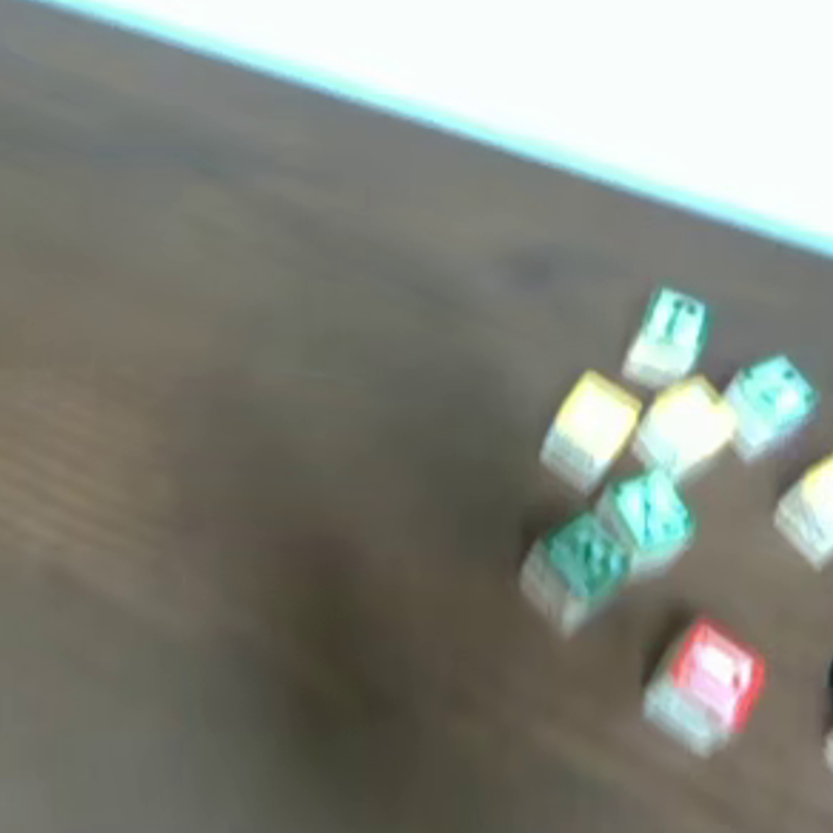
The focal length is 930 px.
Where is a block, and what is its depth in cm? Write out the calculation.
Location: (703, 688)
Opposite edges: (675, 735), (738, 640)
Span in pixels = √((738 - 675)² + (735 - 640)²) = 114 px
Physical span ≈ 4.5 cm
Depth = focal length · physical span / span in pixels = 930 · 4.5 / 114 = 36.7 cm
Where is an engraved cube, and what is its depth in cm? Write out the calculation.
Location: (768, 392)
Opposite edges: (744, 369), (787, 440)
Span in pixels = √((787 - 744)² + (440 - 369)²) = 83 px
Physical span ≈ 4.0 cm
Depth = focal length · physical span / span in pixels = 930 · 4.0 / 83 = 44.8 cm
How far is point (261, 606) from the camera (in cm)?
37.9
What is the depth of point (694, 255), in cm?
54.1
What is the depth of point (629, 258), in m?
0.53
